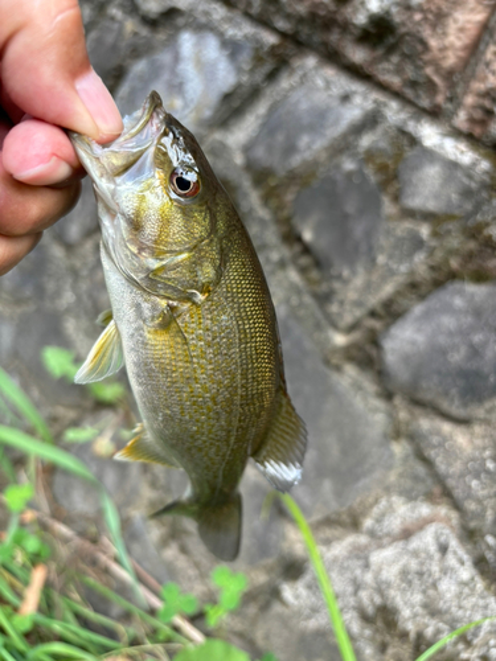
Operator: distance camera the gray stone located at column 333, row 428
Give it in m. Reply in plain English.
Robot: The photo places the gray stone located at column 333, row 428 at a depth of 0.495 meters.
